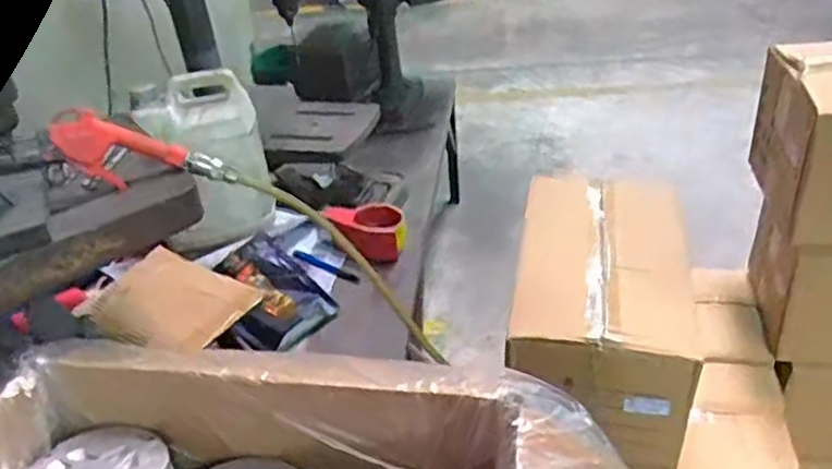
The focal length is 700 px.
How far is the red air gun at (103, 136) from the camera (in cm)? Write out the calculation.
Opposite edges: (57, 115), (233, 183)
Physical size ~ 19.1 cm
Apparent size = sqrt((233 - 57)**2 + (183 - 115)**2) = 189 px
Depth = focal length * physical size / apparent size = 700 * 19.1 / 189 = 70.7 cm
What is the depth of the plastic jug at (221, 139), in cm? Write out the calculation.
Opposite edges: (177, 74), (227, 244)
Physical size ~ 28.3 cm
Apparent size = sqrt((227 - 177)**2 + (244 - 74)**2) = 177 px
Depth = focal length * physical size / apparent size = 700 * 28.3 / 177 = 111.9 cm
